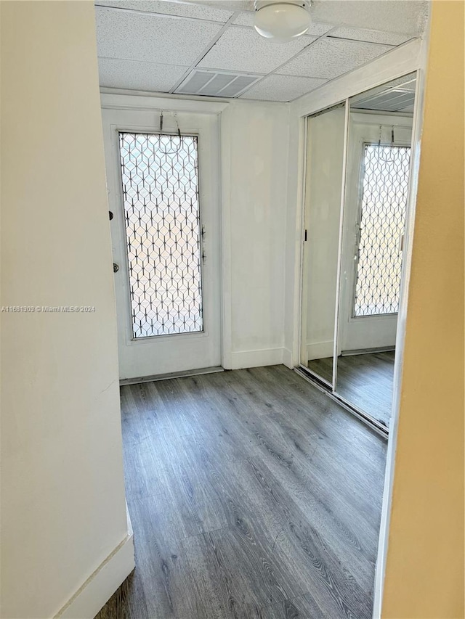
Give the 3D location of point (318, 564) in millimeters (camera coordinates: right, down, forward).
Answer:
(374, 1112, 1741)

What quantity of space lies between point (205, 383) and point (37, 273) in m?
2.58

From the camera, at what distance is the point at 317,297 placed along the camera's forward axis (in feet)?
11.9

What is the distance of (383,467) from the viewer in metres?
2.42

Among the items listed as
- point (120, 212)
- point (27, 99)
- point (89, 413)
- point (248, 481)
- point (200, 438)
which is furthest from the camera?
point (120, 212)

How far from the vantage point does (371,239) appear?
3309mm

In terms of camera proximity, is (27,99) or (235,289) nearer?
(27,99)

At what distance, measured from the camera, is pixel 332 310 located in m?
3.42

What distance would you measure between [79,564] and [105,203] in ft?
4.21

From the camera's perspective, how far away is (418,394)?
43 centimetres

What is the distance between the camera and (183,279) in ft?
12.1

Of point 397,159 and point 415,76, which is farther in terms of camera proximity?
point 397,159

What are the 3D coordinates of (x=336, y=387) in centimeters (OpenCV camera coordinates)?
(88, 67, 339)

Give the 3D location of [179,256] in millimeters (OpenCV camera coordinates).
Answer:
(-483, -480, 3619)

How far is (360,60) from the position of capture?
2.53m

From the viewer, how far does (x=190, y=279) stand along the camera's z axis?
12.2 ft

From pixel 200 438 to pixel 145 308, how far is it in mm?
1378

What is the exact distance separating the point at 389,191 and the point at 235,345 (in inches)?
75.7

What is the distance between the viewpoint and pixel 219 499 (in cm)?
215

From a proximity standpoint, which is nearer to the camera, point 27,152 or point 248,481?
point 27,152

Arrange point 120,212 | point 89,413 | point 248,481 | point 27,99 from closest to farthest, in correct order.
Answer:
point 27,99, point 89,413, point 248,481, point 120,212

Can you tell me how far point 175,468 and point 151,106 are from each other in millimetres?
2772

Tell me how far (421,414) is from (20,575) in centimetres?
133
